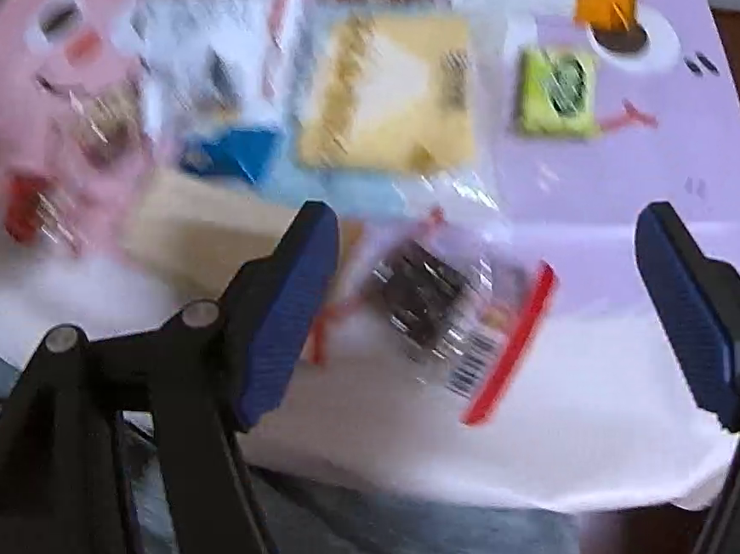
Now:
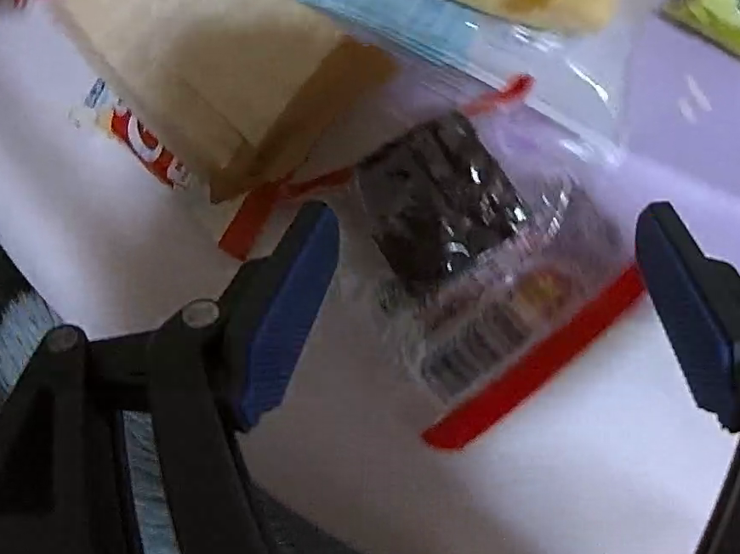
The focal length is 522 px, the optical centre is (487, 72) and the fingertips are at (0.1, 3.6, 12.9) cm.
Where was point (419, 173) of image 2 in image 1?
[402, 280]
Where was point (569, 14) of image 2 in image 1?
[449, 162]
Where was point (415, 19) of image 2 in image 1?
[363, 192]
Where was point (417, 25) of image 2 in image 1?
[366, 196]
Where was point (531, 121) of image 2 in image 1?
[450, 230]
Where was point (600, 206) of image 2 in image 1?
[508, 262]
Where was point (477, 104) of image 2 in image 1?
[417, 231]
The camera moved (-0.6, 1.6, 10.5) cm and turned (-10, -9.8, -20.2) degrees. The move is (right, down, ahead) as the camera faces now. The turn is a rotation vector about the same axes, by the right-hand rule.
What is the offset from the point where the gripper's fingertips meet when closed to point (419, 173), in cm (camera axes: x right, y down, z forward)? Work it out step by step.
In image 1: (402, 280)
Lens distortion: too large to triangulate
Estimated depth ≈ 12.9 cm
Right of the camera = (x − centre x) × depth ÷ focal length = (419 − 487) × 12.9 ÷ 522 = -1.7 cm
Down from the camera = (y − centre y) × depth ÷ focal length = (173 − 72) × 12.9 ÷ 522 = 2.5 cm
From the fingertips = (right, down, depth) − fingertips = (-1.7, 2.5, 12.9) − (0.1, 3.6, 12.9) = (-1.8, -1.1, 0.0) cm
Between the fingers? maybe
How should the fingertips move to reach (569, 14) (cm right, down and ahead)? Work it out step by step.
In image 1: (449, 162)
Lens distortion: small
Corrected for the turn = (449, 162) rotated by (10, 9.8, 20.2) degrees = (524, 69)
Disparity in y = 69 − 14 = 55 px
Pixels from centre = 69 − 72 = -3 px
Depth = (focal length × move down − pixels from centre × move ahead) ÷ disparity = (522 × 1.6 − (-3) × 10.5) ÷ 55 = (835.2 − (-31.5)) ÷ 55 = 866.7 ÷ 55 = 15.8 cm
Right of the camera = (x − centre x) × depth ÷ focal length = (569 − 487) × 15.8 ÷ 522 = 2.5 cm
Down from the camera = (y − centre y) × depth ÷ focal length = (14 − 72) × 15.8 ÷ 522 = -1.8 cm
From the fingertips = (right, down, depth) − fingertips = (2.5, -1.8, 15.8) − (0.1, 3.6, 12.9) = (2.4, -5.4, 2.9) cm
Between the fingers? no
